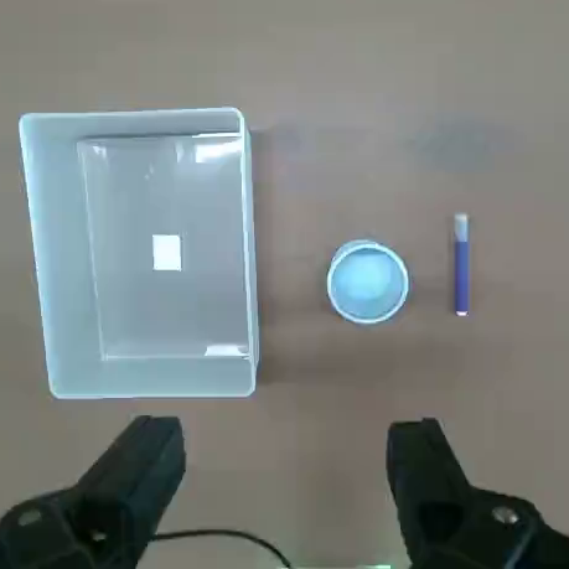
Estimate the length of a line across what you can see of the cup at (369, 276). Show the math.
True span ≈ 9.6 cm
Opposite edges: (354, 322), (380, 245)
Span in the image = √((380 − 354)² + (322 − 245)²) = 81 px
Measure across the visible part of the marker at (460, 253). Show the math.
True span ≈ 13.2 cm
Opposite edges: (460, 213), (462, 315)
Span in the image = √((462 − 460)² + (315 − 213)²) = 102 px
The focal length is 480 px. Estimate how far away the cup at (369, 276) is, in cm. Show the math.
Depth = focal length × true span / span in the image = 480 × 9.6 / 81 = 56.9 cm
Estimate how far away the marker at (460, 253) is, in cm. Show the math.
Depth = focal length × true span / span in the image = 480 × 13.2 / 102 = 62.1 cm
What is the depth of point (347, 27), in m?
0.586
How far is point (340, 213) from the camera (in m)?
0.621
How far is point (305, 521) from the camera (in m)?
0.691
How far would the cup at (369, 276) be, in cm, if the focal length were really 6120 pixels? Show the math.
Depth = focal length × true span / span in the image = 6120 × 9.6 / 81 = 725.3 cm
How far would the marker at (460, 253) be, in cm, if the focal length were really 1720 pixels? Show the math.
Depth = focal length × true span / span in the image = 1720 × 13.2 / 102 = 222.6 cm
